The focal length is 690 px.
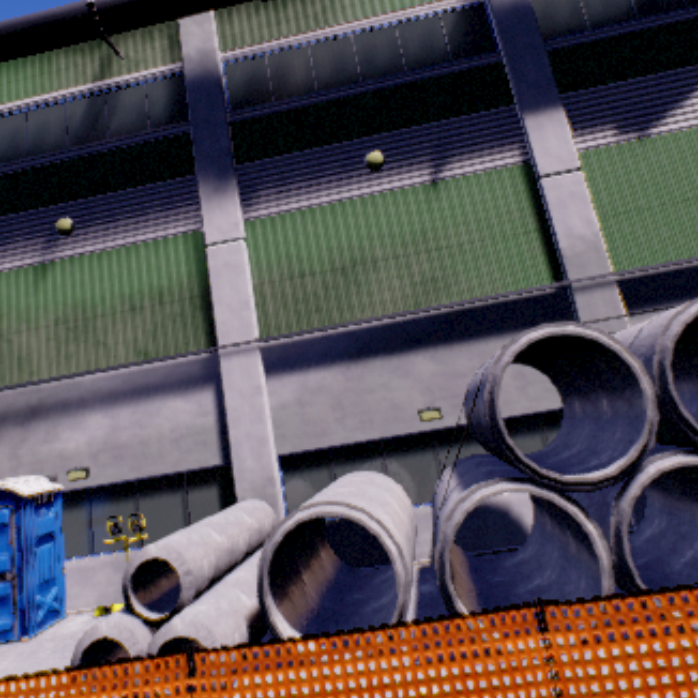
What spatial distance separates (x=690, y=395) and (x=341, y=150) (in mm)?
9022

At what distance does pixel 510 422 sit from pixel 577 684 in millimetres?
9608

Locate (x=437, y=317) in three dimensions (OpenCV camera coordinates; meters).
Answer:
(1.96, -0.83, 15.75)

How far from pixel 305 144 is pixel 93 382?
7723 mm

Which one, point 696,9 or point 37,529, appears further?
point 696,9

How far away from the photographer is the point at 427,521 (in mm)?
15442

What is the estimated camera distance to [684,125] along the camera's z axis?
15.5 metres

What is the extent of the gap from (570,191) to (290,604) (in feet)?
34.2

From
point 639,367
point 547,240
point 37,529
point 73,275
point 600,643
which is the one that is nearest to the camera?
point 600,643

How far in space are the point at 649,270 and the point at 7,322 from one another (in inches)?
600

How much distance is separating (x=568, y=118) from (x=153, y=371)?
37.7 ft

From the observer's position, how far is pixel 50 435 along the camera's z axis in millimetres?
16471

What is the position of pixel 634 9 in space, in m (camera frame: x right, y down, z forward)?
(6.97, -8.32, 15.93)

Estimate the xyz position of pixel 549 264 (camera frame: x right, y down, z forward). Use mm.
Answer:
(4444, -2018, 15586)

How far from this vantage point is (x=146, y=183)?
16.8 metres

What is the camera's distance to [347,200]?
16191mm

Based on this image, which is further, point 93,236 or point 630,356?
point 93,236

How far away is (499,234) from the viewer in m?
15.7

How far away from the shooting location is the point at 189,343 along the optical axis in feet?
53.5

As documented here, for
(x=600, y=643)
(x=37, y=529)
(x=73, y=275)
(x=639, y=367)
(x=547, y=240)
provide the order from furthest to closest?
1. (x=73, y=275)
2. (x=547, y=240)
3. (x=37, y=529)
4. (x=639, y=367)
5. (x=600, y=643)

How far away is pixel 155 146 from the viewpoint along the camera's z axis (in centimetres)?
1684

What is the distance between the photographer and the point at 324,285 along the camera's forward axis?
52.7 ft
